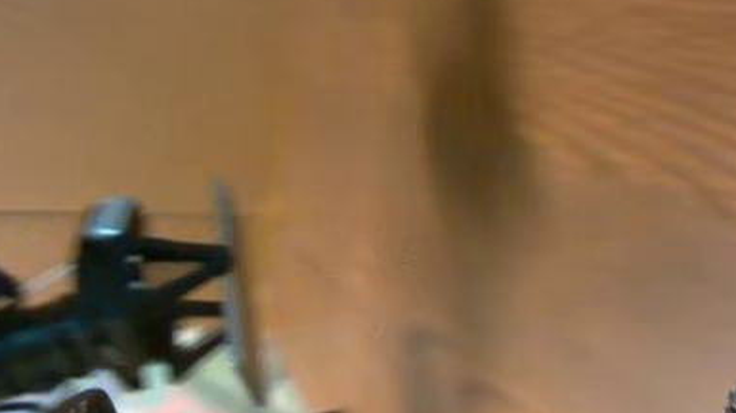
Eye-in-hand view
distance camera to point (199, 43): 92.0 cm
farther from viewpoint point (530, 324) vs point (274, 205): point (274, 205)
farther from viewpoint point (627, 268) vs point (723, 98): point (627, 268)
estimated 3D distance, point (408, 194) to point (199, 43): 47.6 cm
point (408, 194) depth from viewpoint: 61.5 cm
